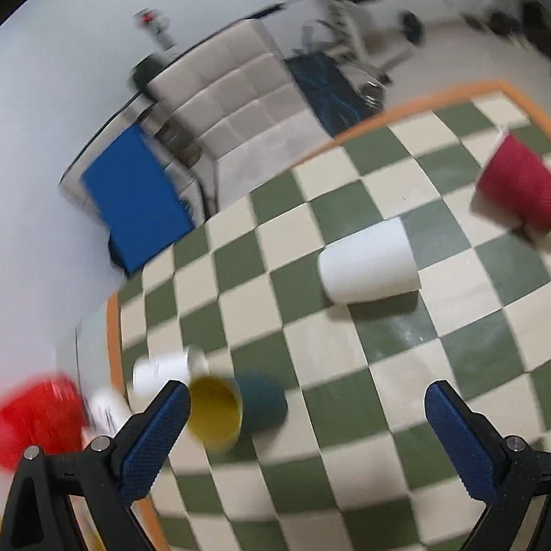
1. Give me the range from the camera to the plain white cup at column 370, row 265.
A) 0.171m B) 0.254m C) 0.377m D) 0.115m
B
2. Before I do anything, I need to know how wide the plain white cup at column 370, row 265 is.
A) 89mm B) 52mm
A
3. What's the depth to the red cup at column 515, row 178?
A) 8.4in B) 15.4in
A
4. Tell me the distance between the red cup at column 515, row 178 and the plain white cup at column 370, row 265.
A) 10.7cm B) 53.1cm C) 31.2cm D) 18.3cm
D
